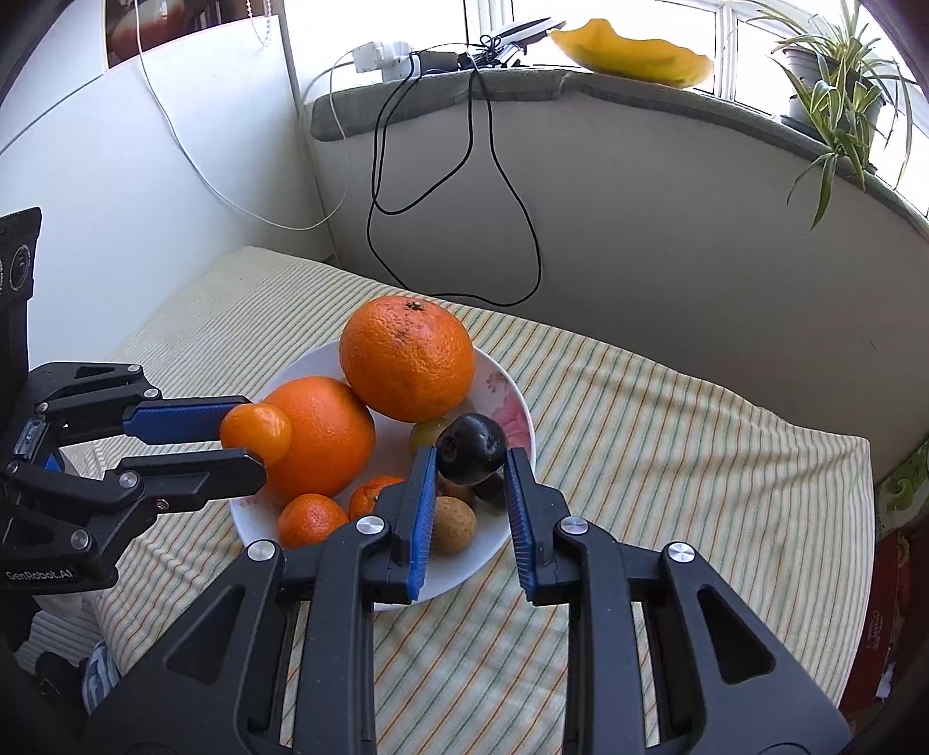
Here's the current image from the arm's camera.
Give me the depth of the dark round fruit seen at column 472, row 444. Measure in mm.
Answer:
About 112 millimetres.
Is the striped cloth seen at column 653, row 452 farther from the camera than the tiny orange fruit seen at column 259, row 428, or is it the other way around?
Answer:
The striped cloth.
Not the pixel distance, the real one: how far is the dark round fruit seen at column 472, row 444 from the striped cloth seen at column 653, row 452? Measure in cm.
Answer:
About 13.9 centimetres.
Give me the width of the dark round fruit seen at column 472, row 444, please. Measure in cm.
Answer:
About 2.5 centimetres.
